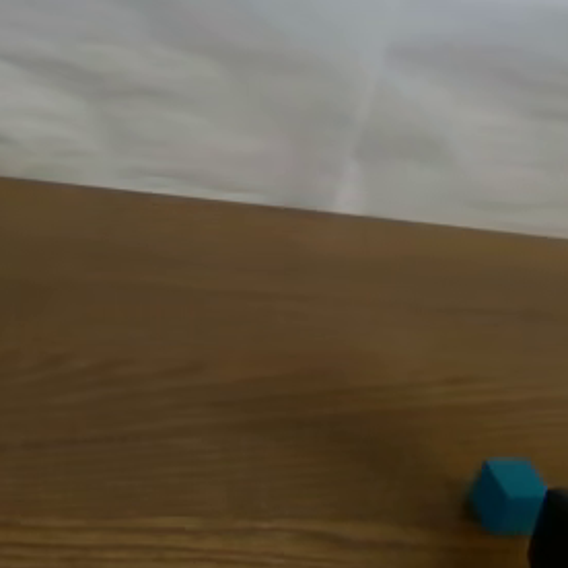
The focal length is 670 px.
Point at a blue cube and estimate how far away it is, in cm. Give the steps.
Pixel: (505, 497)
Edges: (494, 531), (517, 460)
Apparent span = √((517 - 494)² + (531 - 460)²) = 75 px
Real span ≈ 3.8 cm
Depth = focal length × real span / apparent span = 670 × 3.8 / 75 = 33.9 cm
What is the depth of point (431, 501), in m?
0.353
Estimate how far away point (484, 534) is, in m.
0.340
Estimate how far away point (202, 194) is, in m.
0.646
